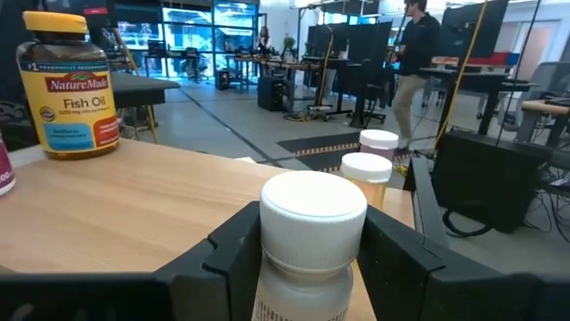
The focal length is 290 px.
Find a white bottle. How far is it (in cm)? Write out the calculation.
Pixel: (313, 203)
Endpoints: (262, 244), (358, 251)
Size in the image = √((358 - 262)² + (251 - 244)²) = 96 px
Physical size ≈ 2.9 cm
Depth = focal length · physical size / size in the image = 290 · 2.9 / 96 = 8.8 cm
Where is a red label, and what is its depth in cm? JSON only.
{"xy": [80, 80], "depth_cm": 27.2}
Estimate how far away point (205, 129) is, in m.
3.744
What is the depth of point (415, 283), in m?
0.064
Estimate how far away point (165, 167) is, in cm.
29.0
